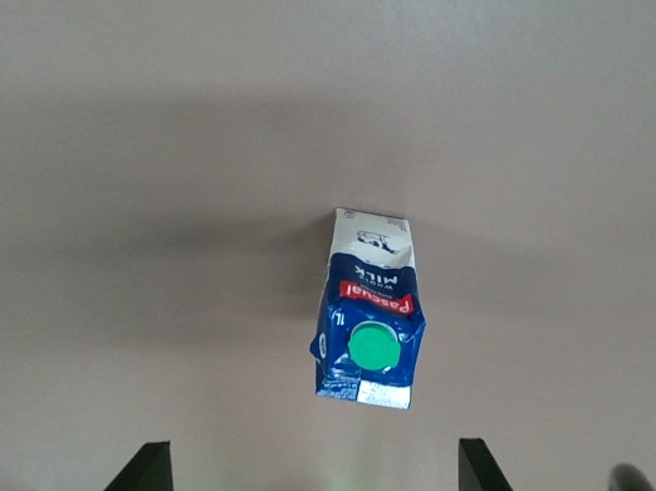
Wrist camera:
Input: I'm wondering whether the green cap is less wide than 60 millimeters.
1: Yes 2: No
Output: 1: Yes
